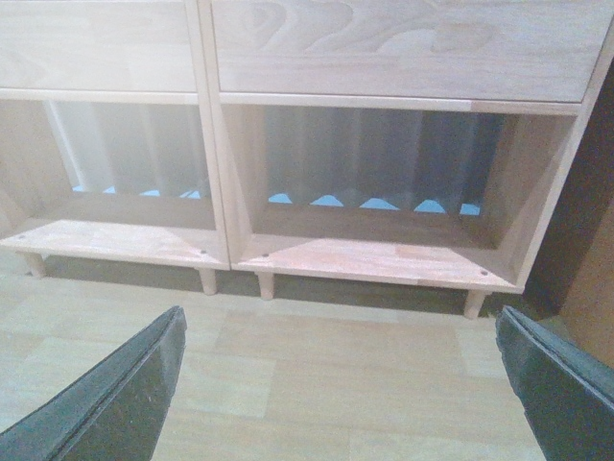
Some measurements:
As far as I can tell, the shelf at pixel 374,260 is 84 centimetres from the camera.
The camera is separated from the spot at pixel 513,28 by 52 centimetres.
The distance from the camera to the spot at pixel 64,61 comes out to 63 centimetres.
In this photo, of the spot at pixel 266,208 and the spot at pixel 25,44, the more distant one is the spot at pixel 266,208.
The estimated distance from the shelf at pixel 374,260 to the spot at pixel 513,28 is 49 centimetres.
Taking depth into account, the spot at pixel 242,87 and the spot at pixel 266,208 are 43 centimetres apart.
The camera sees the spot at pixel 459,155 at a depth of 94 centimetres.
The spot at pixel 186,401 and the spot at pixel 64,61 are 62 centimetres apart.
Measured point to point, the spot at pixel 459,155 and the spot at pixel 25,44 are 91 centimetres apart.
